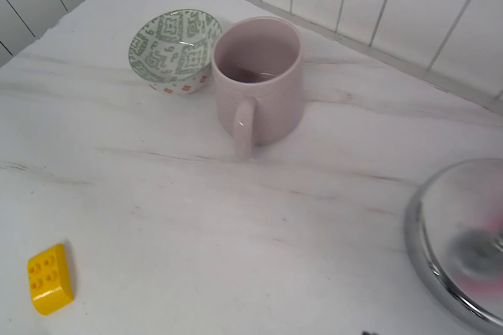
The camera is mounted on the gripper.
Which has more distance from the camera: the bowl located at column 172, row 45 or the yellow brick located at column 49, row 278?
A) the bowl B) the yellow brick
A
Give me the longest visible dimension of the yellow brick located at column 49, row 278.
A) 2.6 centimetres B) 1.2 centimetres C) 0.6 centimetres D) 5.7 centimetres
D
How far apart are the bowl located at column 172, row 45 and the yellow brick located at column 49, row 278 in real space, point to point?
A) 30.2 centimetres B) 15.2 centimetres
A
